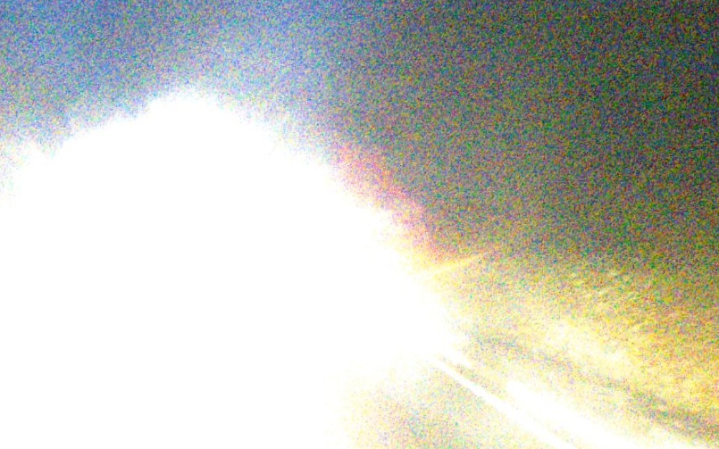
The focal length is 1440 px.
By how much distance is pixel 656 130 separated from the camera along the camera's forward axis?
27276mm

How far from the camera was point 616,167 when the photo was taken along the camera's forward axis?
2922 centimetres

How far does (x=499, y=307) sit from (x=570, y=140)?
38.3 feet

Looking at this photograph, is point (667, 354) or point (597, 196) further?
point (597, 196)

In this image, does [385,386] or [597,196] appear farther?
[597,196]

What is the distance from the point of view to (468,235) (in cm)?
4712

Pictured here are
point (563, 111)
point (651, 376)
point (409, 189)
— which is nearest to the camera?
point (651, 376)

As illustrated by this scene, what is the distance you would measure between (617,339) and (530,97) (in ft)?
69.7

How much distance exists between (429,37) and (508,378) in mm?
41671

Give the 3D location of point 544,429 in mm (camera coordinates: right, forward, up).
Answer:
(1528, 11959, -1618)

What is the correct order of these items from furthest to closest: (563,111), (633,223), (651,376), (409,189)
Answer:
1. (409,189)
2. (563,111)
3. (633,223)
4. (651,376)

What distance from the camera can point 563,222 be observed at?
33453 mm

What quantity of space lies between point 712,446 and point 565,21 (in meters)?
22.0

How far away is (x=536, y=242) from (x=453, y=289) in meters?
2.55

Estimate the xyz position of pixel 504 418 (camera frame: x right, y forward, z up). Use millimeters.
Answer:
(1252, 12486, -1597)

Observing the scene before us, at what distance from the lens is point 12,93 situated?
78321 mm

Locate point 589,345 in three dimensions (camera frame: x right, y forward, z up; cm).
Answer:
(284, 1782, -142)

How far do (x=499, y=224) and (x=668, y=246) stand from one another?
21725 mm

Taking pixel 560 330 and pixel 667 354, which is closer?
pixel 667 354

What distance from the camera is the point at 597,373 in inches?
603

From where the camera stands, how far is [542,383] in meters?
14.2

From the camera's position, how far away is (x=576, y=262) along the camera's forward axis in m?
24.7

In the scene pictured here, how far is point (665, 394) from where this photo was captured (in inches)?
543
